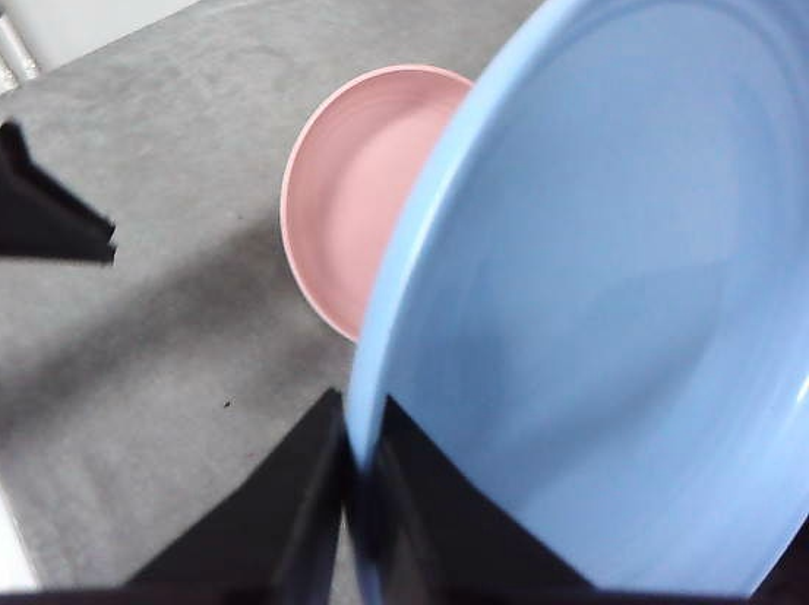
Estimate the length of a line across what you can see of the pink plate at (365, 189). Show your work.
Real size ~ 17.2 cm
Opposite edges: (302, 293), (405, 65)
Size in pixels = sqrt((405 - 302)**2 + (293 - 65)**2) = 250 px
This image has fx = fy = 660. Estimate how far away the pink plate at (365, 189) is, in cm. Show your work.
Depth = focal length * real size / size in pixels = 660 * 17.2 / 250 = 45.4 cm
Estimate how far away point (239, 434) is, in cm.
45.8
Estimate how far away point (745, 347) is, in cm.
20.0
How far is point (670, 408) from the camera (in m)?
0.191
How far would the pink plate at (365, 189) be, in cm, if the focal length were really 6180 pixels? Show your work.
Depth = focal length * real size / size in pixels = 6180 * 17.2 / 250 = 425.2 cm
